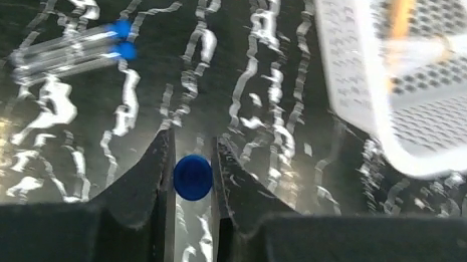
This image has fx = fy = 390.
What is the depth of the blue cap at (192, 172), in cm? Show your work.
Real span ≈ 1.4 cm
Edges: (192, 155), (192, 200)
Span in the image = 200 - 155 = 45 px
Distance = focal length * real span / span in the image = 390 * 1.4 / 45 = 12.1 cm
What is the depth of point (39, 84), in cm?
29.1
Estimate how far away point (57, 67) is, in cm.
29.4
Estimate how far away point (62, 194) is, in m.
0.293
